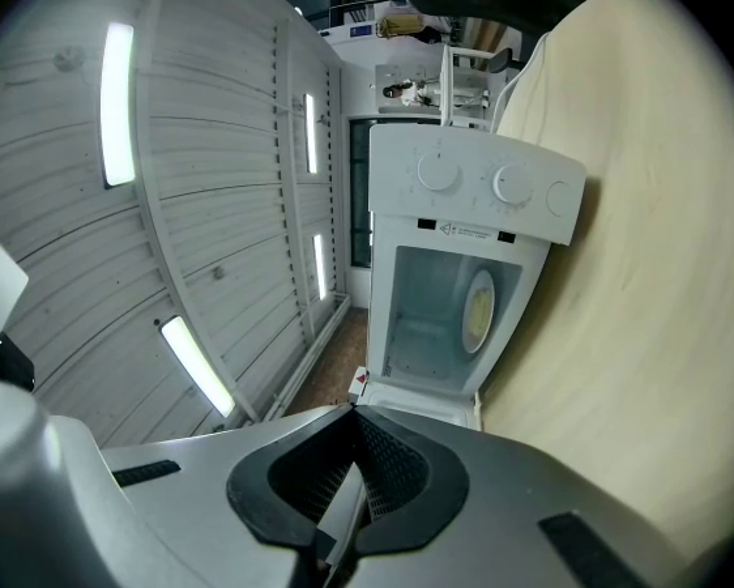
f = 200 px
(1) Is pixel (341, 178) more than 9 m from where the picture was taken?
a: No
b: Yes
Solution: a: No
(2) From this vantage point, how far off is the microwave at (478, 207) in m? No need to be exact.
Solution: 0.2 m
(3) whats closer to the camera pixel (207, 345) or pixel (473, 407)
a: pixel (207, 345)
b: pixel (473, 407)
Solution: b: pixel (473, 407)
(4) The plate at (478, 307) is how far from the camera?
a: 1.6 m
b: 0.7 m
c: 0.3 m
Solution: c: 0.3 m
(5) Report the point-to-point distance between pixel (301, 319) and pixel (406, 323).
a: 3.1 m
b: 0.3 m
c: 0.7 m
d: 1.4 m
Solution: a: 3.1 m
